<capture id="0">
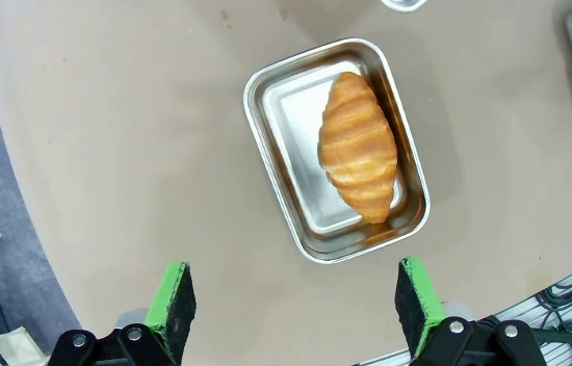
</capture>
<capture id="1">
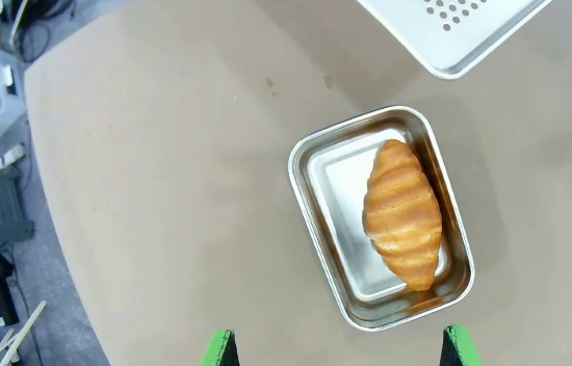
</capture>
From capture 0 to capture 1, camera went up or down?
up
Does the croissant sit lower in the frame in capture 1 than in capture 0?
yes
